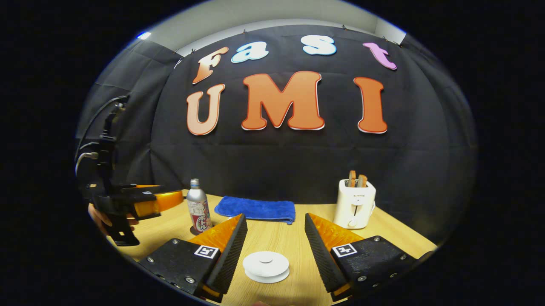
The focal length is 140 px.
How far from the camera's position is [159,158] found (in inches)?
29.78

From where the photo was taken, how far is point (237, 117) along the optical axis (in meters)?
0.596

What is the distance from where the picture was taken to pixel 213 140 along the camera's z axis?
0.637m

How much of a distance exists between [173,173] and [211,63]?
872 millimetres

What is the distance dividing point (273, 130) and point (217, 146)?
0.297m

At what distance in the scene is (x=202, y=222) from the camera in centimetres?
30.2

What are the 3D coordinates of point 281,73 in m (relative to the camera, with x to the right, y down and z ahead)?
(0.035, -0.442, 0.523)

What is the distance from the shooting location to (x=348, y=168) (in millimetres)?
510

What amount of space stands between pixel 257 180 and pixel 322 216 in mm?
335

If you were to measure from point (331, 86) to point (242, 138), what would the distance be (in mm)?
482

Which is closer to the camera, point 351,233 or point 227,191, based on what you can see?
point 351,233

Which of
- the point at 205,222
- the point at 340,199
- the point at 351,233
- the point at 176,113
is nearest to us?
the point at 351,233

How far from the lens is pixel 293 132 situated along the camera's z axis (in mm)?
546

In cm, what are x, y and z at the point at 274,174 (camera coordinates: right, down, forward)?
(0.5, 8.9, 58.8)

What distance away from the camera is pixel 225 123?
0.613m

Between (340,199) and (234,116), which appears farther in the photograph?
(234,116)

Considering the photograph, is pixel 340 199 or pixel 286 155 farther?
pixel 286 155

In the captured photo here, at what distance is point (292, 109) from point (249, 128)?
21.0 centimetres

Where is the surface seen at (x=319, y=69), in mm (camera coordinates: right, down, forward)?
(211, -456, 474)

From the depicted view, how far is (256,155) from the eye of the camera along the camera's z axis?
59.5cm

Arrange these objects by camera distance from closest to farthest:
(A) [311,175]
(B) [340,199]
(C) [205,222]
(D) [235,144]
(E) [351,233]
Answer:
(E) [351,233]
(C) [205,222]
(B) [340,199]
(A) [311,175]
(D) [235,144]

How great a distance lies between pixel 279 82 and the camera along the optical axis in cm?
53.0

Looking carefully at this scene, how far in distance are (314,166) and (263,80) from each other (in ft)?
1.653
